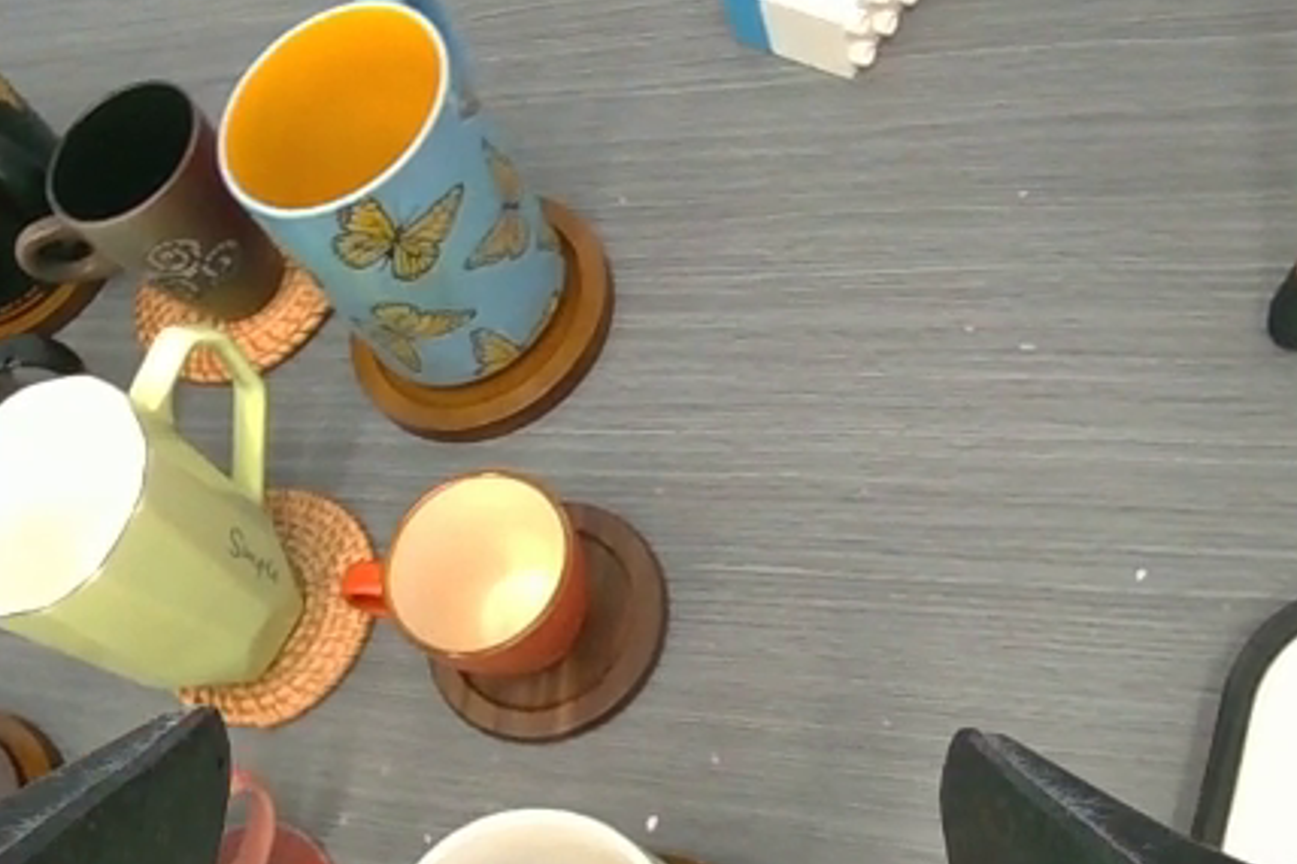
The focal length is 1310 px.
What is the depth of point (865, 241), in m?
0.48
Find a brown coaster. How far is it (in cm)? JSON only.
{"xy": [471, 410], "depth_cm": 50.1}
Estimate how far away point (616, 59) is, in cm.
55.7
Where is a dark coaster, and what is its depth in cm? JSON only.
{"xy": [550, 704], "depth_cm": 45.0}
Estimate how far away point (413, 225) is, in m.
0.42
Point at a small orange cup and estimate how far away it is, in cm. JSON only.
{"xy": [480, 583], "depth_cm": 41.3}
